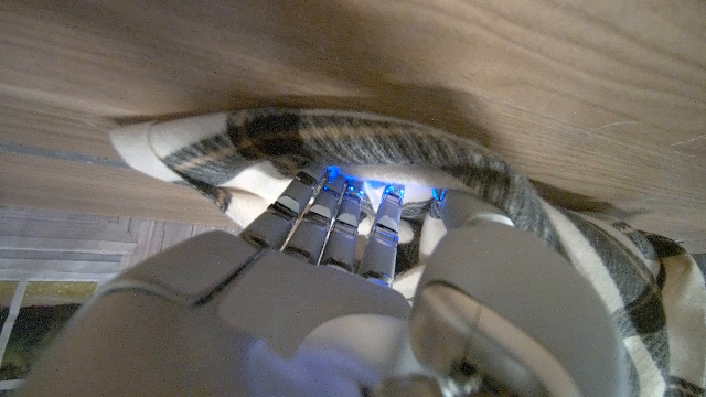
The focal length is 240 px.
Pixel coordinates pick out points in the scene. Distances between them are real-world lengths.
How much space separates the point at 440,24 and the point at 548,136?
0.217 feet

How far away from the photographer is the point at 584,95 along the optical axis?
76mm

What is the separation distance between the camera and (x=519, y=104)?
0.081 m

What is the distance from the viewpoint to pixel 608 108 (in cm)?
8.0

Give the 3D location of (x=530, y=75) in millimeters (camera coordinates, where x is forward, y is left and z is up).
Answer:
(71, -49, 35)

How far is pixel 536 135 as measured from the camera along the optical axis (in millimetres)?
95

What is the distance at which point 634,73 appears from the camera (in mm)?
68

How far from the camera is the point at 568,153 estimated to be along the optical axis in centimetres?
10.5

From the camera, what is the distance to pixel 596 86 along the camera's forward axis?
0.072 meters

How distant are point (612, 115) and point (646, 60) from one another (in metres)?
0.023

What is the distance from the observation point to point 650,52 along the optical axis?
62 millimetres

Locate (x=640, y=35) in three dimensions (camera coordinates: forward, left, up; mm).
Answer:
(58, -67, 37)

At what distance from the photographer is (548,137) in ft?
0.313

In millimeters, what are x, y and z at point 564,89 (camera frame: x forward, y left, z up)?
(74, -63, 33)
